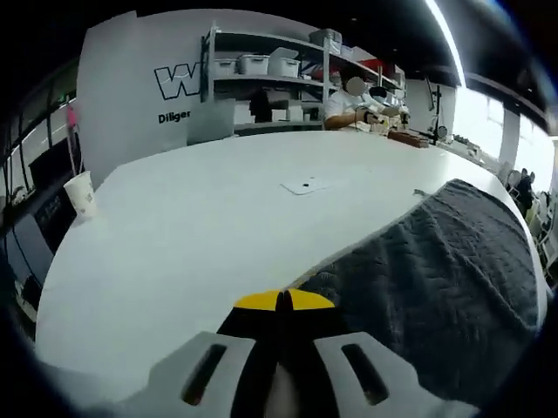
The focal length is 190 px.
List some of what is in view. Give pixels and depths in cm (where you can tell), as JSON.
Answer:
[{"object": "paper cup", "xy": [80, 194]}, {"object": "white table", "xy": [192, 227], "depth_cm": 21.3}, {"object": "small white card", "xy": [305, 185], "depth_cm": 31.8}, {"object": "grey quilted towel", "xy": [436, 279]}, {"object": "seated person", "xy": [353, 104], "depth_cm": 141.1}]

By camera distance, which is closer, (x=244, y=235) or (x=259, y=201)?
(x=244, y=235)

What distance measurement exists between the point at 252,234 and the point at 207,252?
55 millimetres

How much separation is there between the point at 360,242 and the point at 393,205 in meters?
0.13

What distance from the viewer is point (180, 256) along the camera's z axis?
169 millimetres

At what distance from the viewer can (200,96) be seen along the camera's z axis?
213.0cm

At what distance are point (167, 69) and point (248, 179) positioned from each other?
276.0 centimetres

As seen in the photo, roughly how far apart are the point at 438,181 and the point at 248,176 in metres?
0.52

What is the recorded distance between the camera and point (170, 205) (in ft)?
0.85

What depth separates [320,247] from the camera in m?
0.19

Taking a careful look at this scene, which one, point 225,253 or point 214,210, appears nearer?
point 225,253

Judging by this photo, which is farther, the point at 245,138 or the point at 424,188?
the point at 245,138

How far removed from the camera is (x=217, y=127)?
157.3cm

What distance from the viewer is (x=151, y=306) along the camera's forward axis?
11.3 centimetres

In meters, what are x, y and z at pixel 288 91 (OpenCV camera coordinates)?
(0.112, -2.084, 2.796)

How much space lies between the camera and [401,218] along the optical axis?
0.23 metres

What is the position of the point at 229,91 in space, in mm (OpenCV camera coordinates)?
(-777, -1739, 2274)

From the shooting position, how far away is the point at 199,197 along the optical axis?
0.28m
